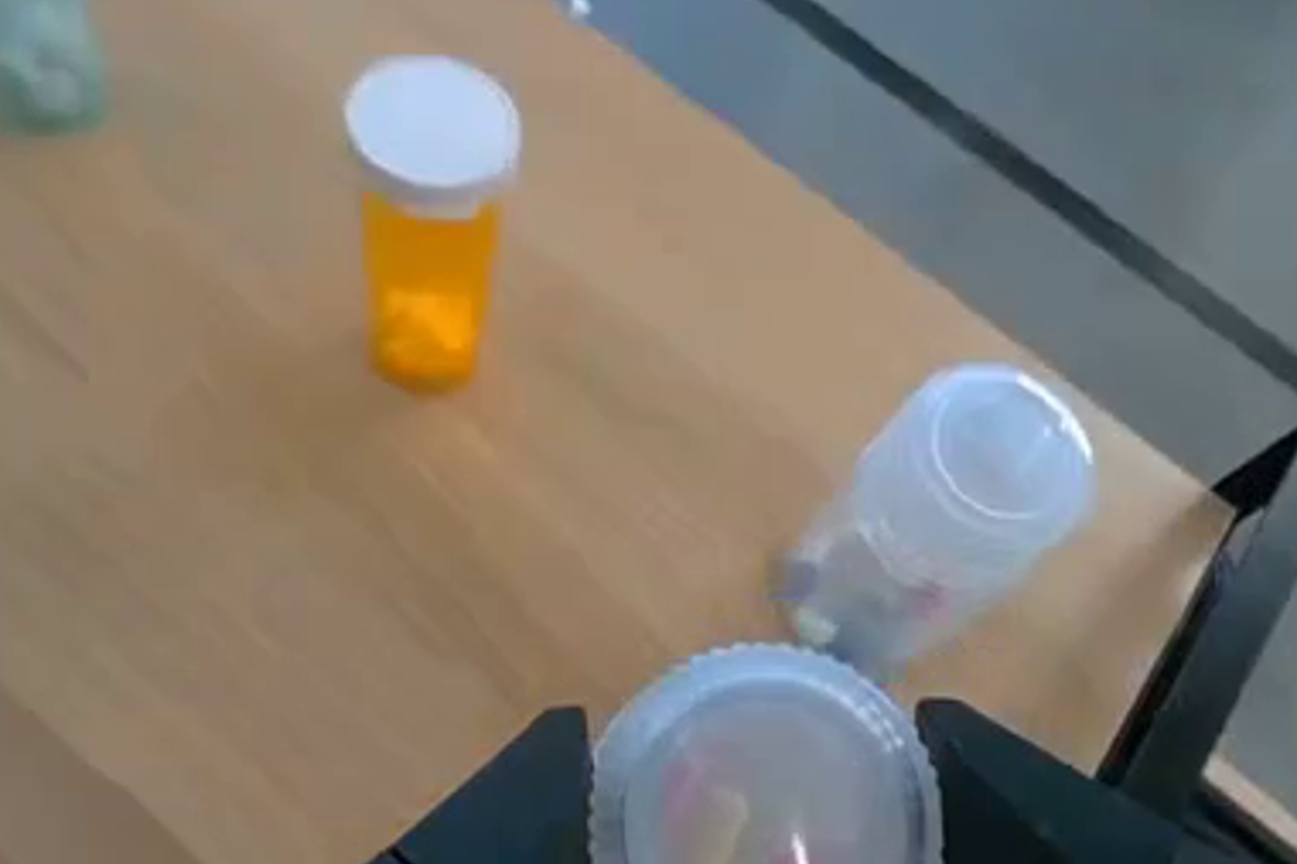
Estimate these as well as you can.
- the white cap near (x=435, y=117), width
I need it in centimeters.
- approx. 2.5 cm
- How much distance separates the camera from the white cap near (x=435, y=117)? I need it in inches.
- approx. 6.5 in
